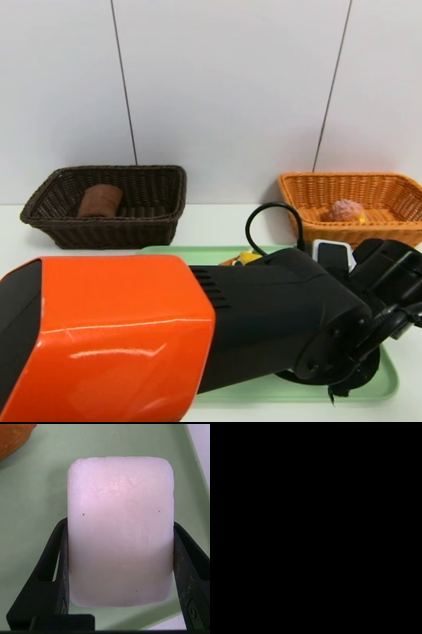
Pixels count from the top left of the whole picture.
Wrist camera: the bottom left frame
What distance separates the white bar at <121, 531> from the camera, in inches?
4.3 in

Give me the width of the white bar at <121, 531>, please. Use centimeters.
6.3 cm

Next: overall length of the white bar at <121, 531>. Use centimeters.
8.9 cm

